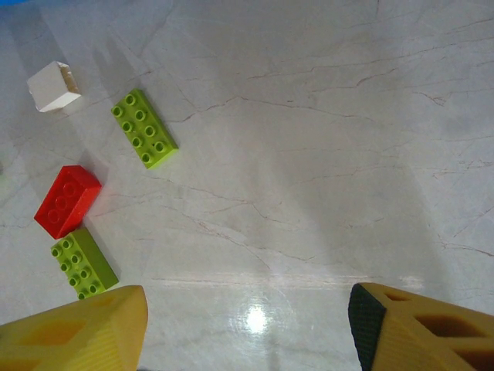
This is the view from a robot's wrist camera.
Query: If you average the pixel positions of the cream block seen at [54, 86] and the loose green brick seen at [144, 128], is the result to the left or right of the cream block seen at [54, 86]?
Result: right
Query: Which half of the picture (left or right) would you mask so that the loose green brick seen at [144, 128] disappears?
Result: left
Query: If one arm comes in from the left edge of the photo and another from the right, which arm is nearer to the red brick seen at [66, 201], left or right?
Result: left
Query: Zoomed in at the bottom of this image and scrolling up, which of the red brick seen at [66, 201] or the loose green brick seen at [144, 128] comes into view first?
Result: the red brick
